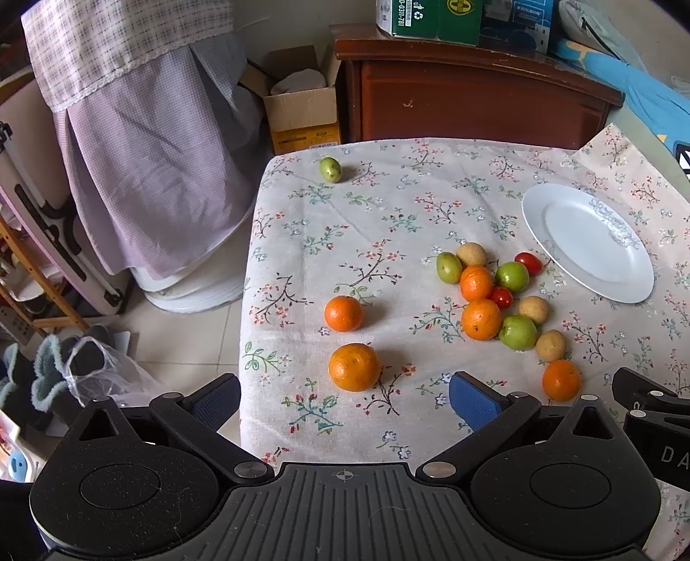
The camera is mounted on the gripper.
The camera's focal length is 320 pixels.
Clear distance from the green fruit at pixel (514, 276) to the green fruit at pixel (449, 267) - 0.03 meters
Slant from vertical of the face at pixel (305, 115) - 6 deg
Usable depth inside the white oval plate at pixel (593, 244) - 0.01 meters
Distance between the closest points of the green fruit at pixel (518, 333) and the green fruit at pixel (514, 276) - 0.04 meters
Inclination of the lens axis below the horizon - 50 deg
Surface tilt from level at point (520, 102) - 87 deg
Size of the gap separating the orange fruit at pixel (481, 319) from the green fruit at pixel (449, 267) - 0.04 meters
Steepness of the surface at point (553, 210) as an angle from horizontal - 6 deg
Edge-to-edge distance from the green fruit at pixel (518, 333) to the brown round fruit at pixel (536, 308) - 0.01 meters
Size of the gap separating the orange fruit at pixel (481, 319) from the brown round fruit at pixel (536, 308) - 0.03 meters
